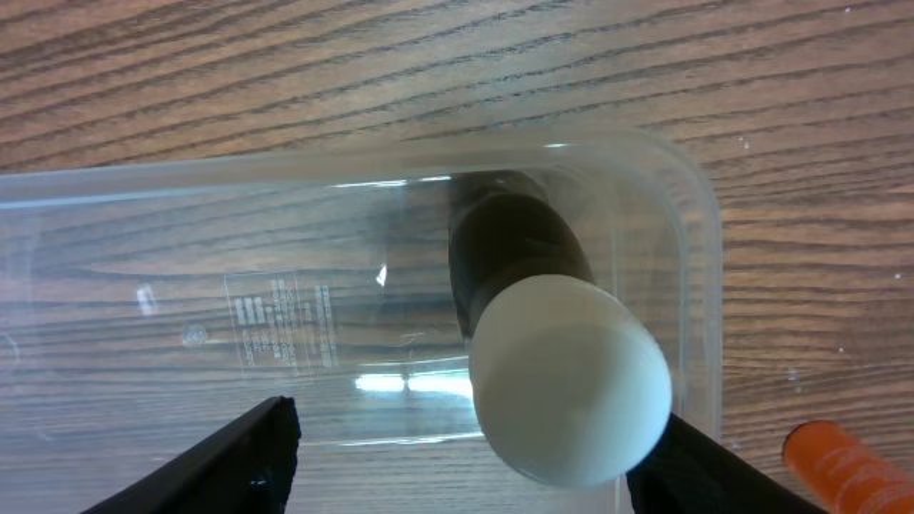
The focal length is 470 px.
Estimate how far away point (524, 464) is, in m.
0.07
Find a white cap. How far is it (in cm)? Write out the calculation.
Location: (569, 373)
Endpoints: (487, 306), (640, 460)
Span in pixels = sqrt((640 - 487)^2 + (460 - 306)^2) = 217 px
Actual span: about 3.3 cm
Depth = focal length * actual span / span in pixels = 470 * 3.3 / 217 = 7.1 cm
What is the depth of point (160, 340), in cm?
19.2
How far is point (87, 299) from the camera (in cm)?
18.9
